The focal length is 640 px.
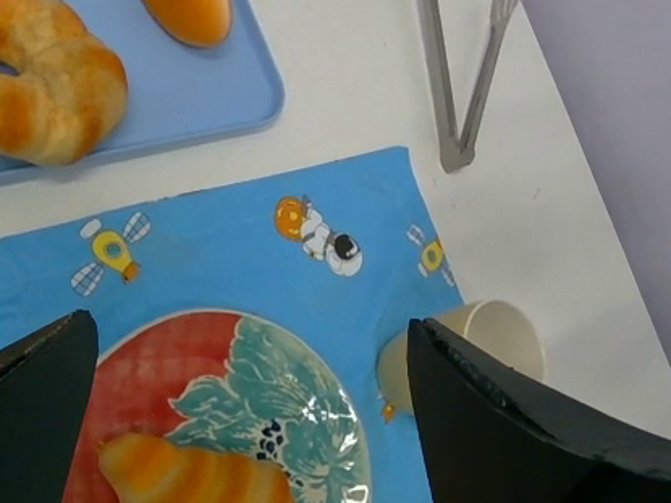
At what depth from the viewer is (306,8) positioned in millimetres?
555

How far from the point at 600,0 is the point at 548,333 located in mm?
399

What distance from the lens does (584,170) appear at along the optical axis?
2.482 ft

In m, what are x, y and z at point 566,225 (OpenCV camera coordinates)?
(0.246, -0.028, 0.703)

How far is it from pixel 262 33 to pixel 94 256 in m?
0.23

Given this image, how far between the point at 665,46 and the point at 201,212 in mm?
565

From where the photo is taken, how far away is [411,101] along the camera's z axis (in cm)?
60.6

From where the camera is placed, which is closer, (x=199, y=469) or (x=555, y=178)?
(x=199, y=469)

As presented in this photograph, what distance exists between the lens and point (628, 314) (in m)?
0.73

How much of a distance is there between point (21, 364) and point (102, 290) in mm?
289

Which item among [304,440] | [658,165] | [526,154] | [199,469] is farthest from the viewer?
[658,165]

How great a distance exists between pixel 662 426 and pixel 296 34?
0.56 m

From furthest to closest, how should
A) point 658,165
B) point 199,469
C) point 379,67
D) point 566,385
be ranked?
1. point 658,165
2. point 566,385
3. point 379,67
4. point 199,469

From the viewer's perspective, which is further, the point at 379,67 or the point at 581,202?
the point at 581,202

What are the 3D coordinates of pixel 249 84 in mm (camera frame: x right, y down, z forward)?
(-67, -130, 491)

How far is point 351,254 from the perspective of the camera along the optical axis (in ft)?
1.67

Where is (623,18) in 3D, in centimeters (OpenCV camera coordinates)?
(32.2, -26.2, 74.0)

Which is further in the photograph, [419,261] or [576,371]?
[576,371]

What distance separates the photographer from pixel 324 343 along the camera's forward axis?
18.44 inches

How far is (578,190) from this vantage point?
73.6 cm

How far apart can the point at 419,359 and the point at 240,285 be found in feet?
1.00

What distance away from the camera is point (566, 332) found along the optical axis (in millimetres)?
652

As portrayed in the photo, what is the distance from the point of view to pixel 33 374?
0.11 metres
